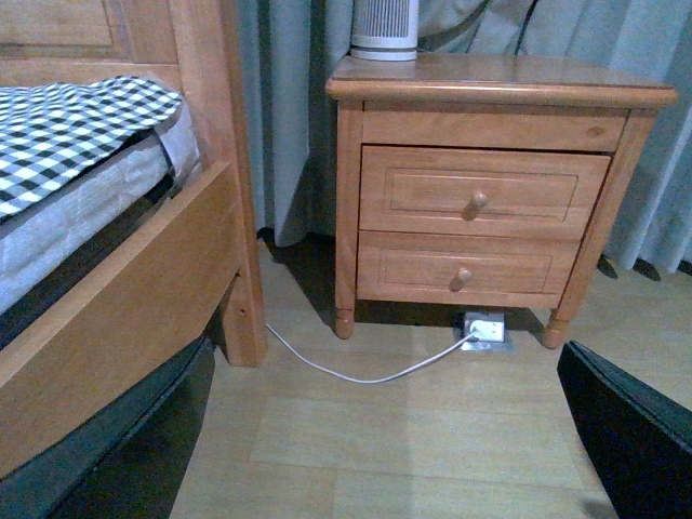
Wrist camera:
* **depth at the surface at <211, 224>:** 516 millimetres
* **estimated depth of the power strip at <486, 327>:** 849 millimetres
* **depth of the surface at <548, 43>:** 856 millimetres
